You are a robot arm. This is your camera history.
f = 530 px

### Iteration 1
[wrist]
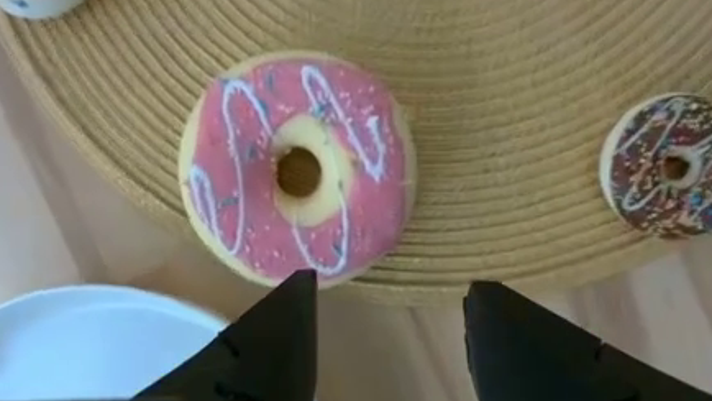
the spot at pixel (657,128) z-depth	17 cm
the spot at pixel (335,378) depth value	21 cm

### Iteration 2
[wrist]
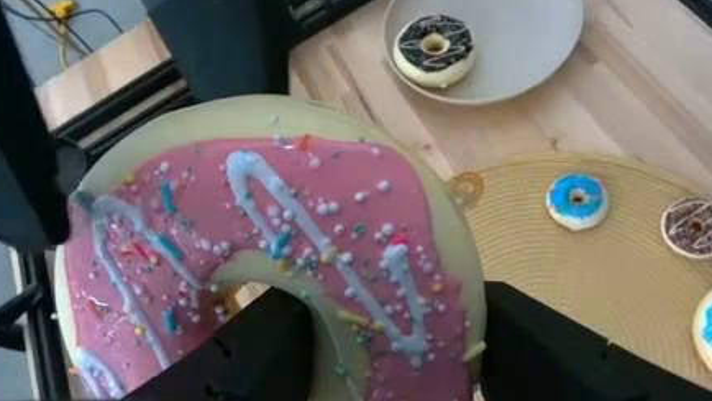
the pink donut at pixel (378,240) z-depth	8 cm
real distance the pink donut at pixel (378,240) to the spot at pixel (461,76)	48 cm

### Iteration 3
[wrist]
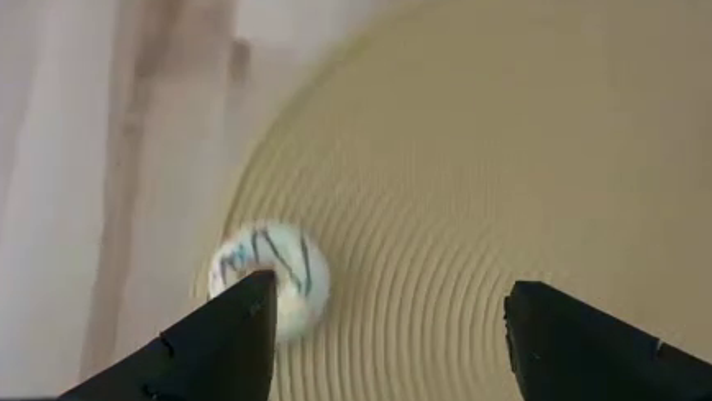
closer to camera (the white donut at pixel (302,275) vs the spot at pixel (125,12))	The white donut at pixel (302,275)
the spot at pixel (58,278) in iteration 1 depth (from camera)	22 cm

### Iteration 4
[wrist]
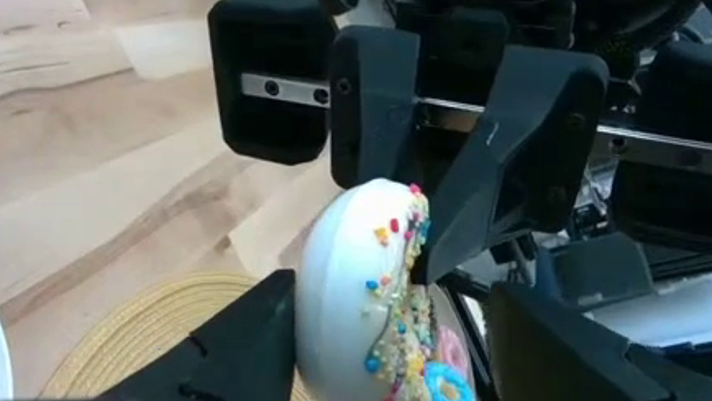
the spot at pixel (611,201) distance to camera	19 cm
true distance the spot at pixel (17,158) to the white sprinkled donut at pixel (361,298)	28 cm
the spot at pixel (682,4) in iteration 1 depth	18 cm
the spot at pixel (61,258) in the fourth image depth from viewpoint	29 cm
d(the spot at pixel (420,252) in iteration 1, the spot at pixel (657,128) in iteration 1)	9 cm
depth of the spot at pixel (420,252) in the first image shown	20 cm
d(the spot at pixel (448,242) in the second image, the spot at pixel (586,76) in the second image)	50 cm
